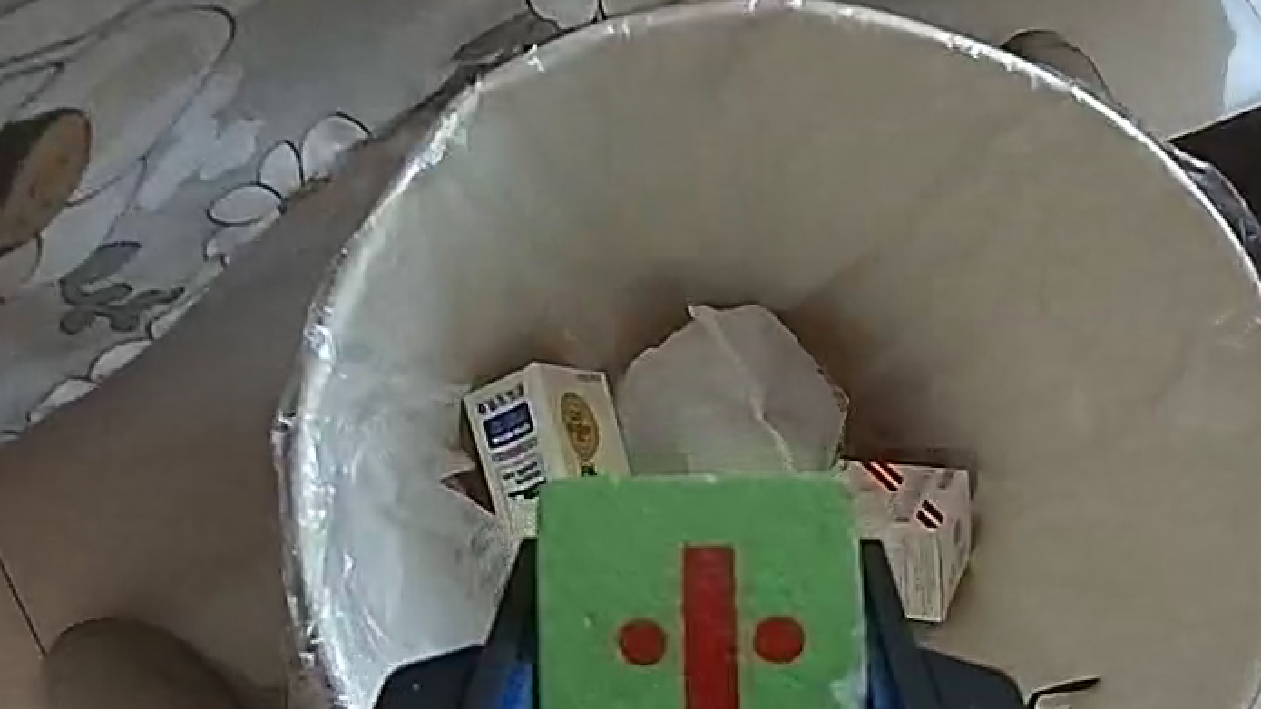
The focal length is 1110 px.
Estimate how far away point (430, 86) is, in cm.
24.0
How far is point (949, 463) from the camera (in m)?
0.428
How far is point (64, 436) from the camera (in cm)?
48.2
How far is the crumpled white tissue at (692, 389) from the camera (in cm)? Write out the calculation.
True span ≈ 8.8 cm
Edges: (615, 389), (835, 389)
Span in the image = 835 − 615 = 220 px
Distance = focal length × true span ÷ span in the image = 1110 × 8.8 ÷ 220 = 44.4 cm
